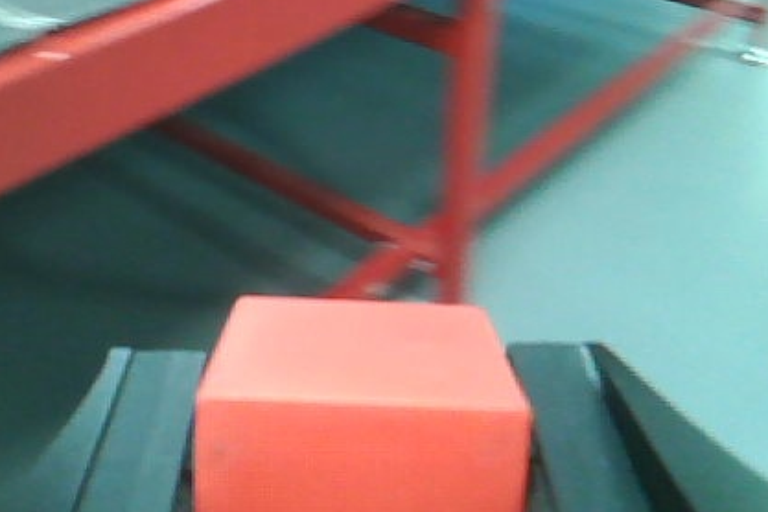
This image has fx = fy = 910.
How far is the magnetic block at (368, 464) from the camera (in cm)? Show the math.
Physical size ≈ 3.6 cm
Edges: (192, 464), (529, 464)
Size in the image = 529 − 192 = 337 px
Distance = focal length × physical size ÷ size in the image = 910 × 3.6 ÷ 337 = 9.7 cm
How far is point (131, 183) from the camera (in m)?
1.909
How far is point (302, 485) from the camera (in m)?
0.097
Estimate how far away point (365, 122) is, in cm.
206.9
